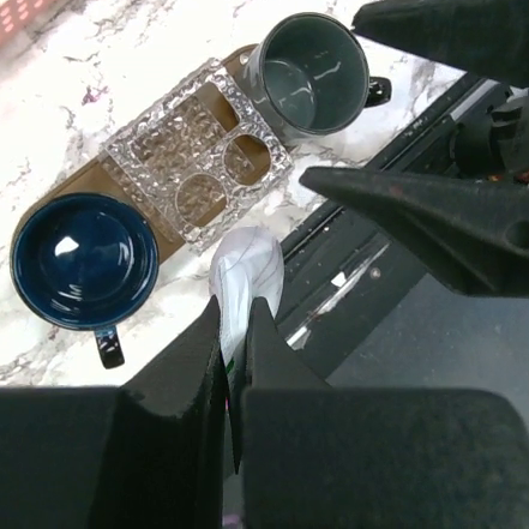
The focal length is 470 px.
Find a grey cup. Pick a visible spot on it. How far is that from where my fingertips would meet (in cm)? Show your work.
Where the fingertips would meet: at (241, 306), depth ≈ 14.9 cm
Grey cup: at (307, 73), depth ≈ 42.5 cm
Ahead = object depth - fingertip depth = 42.5 - 14.9 = 27.6 cm
Right of the fingertips ≈ 4.7 cm
Down from the fingertips ≈ -17.6 cm
Total distance = sqrt(ahead^2 + right^2 + down^2) = sqrt(27.6^2 + 4.7^2 + (-17.6)^2) = 33.1 cm
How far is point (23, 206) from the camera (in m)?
0.383
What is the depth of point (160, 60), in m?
0.418
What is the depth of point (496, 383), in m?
0.580
